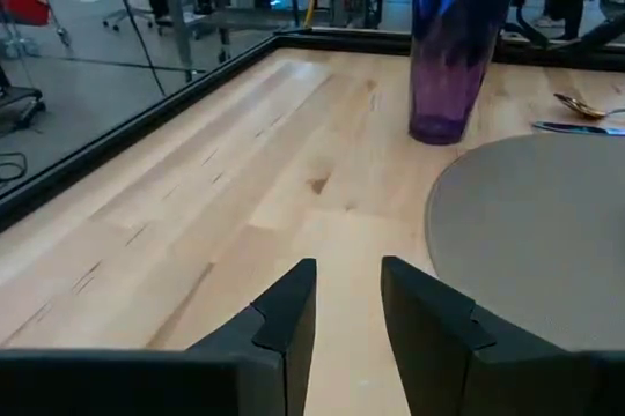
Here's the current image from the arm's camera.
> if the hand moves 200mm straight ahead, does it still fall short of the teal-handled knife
yes
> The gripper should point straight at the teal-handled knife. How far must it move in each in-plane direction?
271mm to the right, then 1mm up
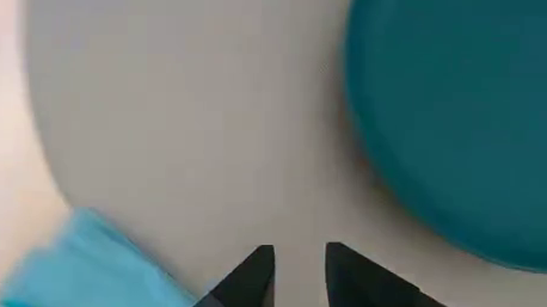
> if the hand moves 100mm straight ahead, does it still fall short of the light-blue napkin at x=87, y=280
no
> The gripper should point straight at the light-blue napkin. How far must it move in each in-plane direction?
99mm to the left, then 50mm down
